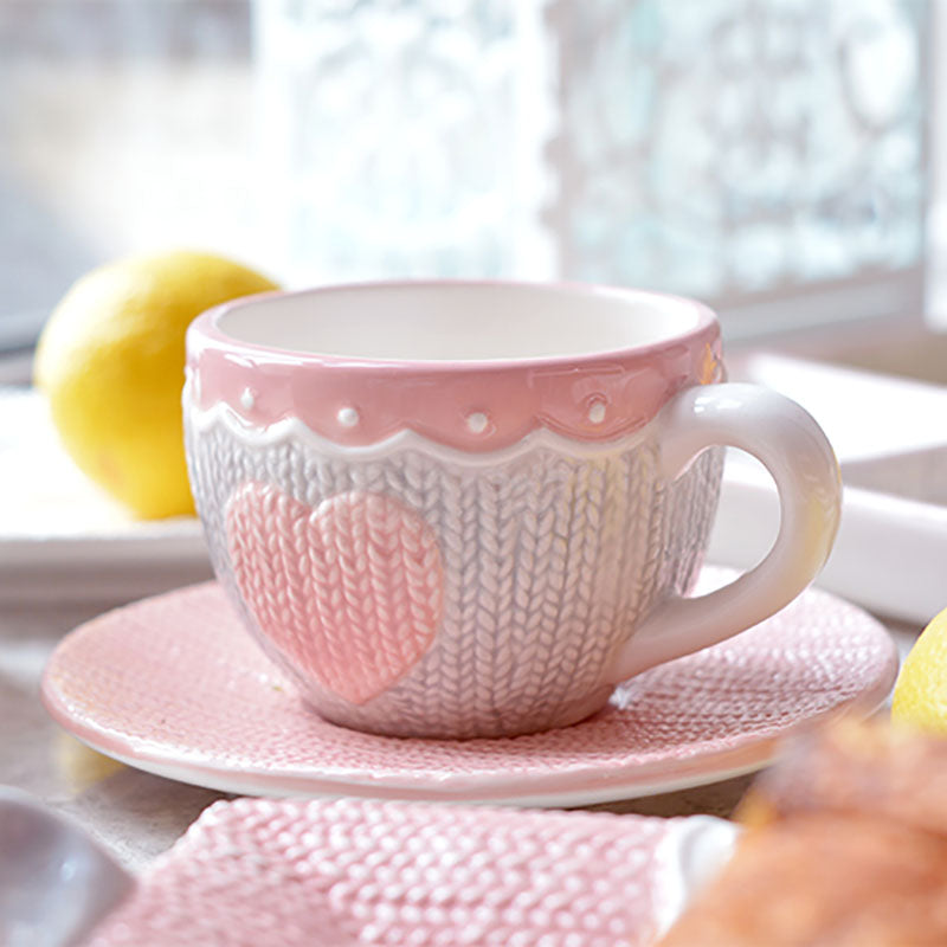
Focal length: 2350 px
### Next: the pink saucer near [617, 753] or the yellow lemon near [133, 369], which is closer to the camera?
The pink saucer.

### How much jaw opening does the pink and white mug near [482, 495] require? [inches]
3.2 in.

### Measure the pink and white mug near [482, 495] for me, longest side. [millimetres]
118 mm.

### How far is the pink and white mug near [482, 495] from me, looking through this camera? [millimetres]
420 mm.

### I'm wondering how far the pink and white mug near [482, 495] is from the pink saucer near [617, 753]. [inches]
2.1 in.

